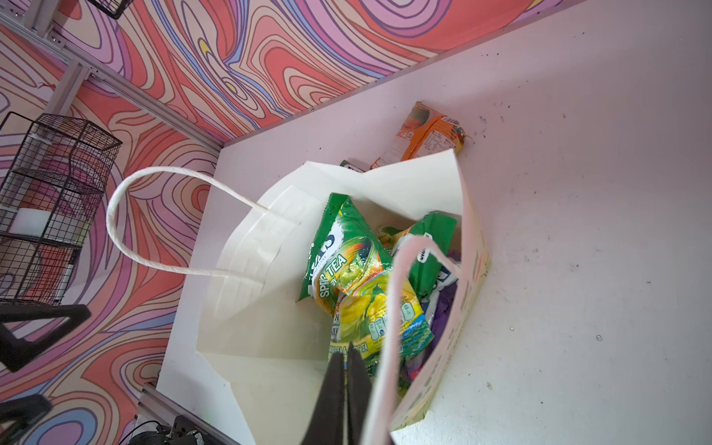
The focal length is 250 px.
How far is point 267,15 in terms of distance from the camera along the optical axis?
0.506m

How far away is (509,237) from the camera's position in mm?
339

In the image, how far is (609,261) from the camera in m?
0.281

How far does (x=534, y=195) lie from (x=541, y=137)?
0.084 meters

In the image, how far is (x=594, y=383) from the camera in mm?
260

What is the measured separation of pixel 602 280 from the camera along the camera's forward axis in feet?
0.915

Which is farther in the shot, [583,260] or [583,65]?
[583,65]

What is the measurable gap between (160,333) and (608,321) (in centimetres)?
98.6

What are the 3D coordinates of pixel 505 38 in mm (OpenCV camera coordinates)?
(284, -296, 431)

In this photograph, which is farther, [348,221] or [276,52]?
[276,52]

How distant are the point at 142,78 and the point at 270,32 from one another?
434 mm

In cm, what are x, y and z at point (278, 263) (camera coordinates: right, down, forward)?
(-6.8, 4.2, 26.8)

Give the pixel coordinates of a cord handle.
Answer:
[393, 308]

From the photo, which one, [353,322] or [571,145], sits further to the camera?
[571,145]

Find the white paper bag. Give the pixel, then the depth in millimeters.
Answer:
(247, 293), 252 millimeters

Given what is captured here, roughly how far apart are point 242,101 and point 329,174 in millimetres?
644

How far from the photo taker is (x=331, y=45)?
54.0 centimetres

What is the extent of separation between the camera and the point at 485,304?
1.082 feet

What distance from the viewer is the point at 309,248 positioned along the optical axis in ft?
0.895
